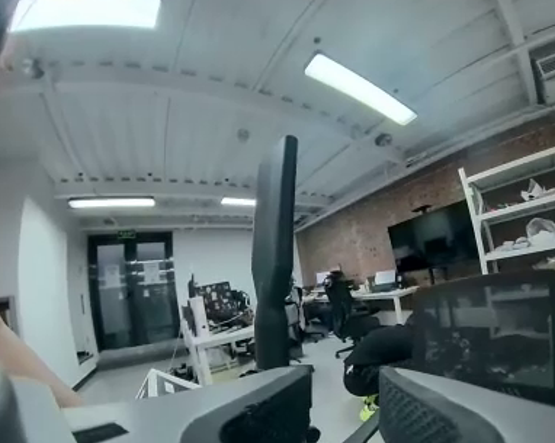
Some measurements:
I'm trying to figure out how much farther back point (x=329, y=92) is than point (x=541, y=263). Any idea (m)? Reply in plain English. By about 1.21 metres.
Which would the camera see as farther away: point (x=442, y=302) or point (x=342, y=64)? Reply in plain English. Point (x=342, y=64), by depth.
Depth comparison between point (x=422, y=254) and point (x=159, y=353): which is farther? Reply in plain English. Point (x=159, y=353) lies farther out.
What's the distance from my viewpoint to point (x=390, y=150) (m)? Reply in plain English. 3.18 metres or so.
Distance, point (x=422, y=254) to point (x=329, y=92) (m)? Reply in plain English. About 2.39 metres.
